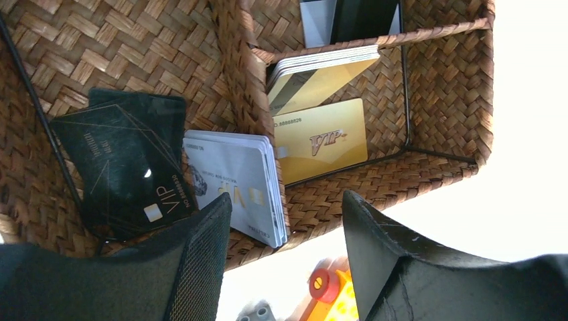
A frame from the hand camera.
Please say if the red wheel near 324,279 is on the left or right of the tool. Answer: right
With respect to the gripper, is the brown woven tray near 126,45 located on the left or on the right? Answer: left
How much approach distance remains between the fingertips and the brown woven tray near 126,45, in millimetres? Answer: 86
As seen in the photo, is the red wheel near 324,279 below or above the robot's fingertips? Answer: below
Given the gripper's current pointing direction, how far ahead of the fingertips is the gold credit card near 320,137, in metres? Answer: 0.086
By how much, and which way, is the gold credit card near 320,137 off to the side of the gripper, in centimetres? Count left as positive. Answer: -2.6
